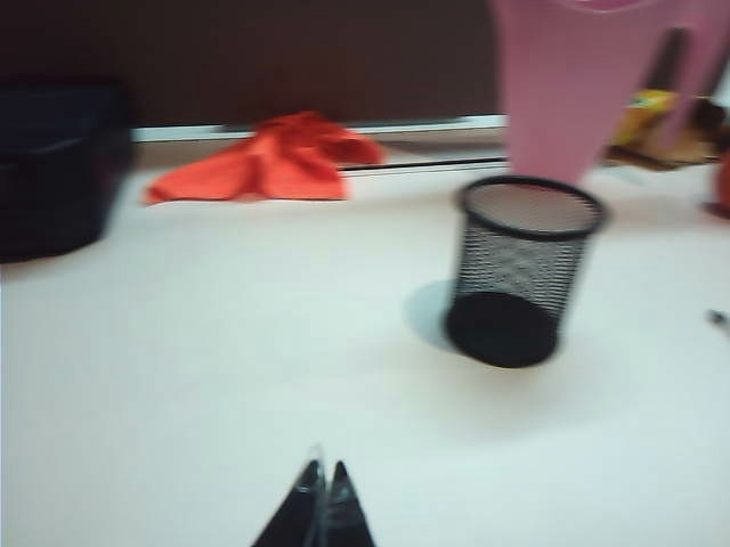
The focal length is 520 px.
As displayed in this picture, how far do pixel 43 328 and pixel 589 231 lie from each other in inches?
13.81

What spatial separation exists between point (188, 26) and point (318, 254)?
0.350 m

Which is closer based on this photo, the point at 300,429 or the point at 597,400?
the point at 300,429

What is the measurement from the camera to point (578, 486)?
261 mm

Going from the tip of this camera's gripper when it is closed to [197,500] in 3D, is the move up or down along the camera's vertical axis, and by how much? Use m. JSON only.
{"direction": "down", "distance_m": 0.069}

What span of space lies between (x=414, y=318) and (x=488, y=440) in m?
0.113

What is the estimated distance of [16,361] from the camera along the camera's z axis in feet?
1.052

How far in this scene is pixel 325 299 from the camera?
389mm

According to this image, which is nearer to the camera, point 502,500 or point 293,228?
point 502,500

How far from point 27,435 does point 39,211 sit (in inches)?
8.02

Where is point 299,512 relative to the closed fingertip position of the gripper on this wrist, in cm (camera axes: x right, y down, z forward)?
(-0.3, 0.0, -1.3)

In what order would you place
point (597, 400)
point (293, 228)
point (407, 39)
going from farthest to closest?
1. point (407, 39)
2. point (293, 228)
3. point (597, 400)

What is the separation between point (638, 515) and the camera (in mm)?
247

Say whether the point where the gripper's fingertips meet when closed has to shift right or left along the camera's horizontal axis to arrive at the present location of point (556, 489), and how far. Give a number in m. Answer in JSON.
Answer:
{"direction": "right", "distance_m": 0.099}

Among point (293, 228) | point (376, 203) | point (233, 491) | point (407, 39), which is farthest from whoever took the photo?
point (407, 39)

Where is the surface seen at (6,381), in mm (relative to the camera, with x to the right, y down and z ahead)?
(-218, 63, 307)

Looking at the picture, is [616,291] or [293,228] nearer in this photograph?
[616,291]

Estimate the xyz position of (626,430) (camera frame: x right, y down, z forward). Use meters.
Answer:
(0.141, 0.087, 0.292)

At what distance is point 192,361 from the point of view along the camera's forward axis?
0.326 m

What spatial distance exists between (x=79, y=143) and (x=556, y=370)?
39.8 centimetres

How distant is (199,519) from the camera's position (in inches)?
9.40

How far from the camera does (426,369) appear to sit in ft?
1.075

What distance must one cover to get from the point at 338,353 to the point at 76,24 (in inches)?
19.86

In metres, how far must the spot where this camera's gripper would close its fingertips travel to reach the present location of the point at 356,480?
0.176

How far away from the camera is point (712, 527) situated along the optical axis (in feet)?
0.797

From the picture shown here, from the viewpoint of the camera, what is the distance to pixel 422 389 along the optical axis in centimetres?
31.3

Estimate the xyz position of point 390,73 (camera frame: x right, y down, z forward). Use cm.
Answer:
(2.1, -26.5, 68.2)
